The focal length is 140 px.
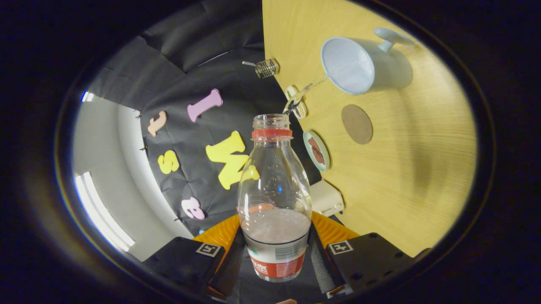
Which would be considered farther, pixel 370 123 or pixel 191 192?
pixel 191 192

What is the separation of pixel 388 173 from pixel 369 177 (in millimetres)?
85

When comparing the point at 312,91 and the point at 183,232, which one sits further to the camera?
the point at 183,232

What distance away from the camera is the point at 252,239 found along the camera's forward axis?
85 millimetres

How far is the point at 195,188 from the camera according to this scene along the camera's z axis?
32.77 inches

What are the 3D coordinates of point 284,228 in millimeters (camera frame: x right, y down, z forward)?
(7, 62, 84)

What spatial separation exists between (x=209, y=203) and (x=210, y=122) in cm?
65.1

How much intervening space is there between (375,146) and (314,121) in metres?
0.281

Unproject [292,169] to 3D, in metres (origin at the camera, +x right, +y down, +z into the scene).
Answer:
(0.013, 0.012, 0.095)

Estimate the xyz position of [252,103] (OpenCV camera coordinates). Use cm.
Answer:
(-14.2, -37.3, 82.2)

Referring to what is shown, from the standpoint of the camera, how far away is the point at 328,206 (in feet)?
1.707

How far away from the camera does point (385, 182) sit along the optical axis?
22.6cm

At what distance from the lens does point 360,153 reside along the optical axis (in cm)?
29.4

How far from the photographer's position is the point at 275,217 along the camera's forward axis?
86 mm

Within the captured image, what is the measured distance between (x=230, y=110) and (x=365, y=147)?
2.610ft

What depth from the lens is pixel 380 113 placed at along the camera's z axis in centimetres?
17.5

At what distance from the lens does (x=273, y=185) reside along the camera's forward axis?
0.088m

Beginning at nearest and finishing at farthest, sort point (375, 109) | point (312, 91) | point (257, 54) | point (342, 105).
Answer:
1. point (375, 109)
2. point (342, 105)
3. point (312, 91)
4. point (257, 54)

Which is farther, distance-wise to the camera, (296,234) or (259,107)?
(259,107)

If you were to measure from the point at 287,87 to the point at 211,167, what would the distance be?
0.720 metres

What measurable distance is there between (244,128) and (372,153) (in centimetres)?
73.7

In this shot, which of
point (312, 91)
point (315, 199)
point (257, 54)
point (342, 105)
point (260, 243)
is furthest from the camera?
point (257, 54)

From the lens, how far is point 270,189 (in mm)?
87
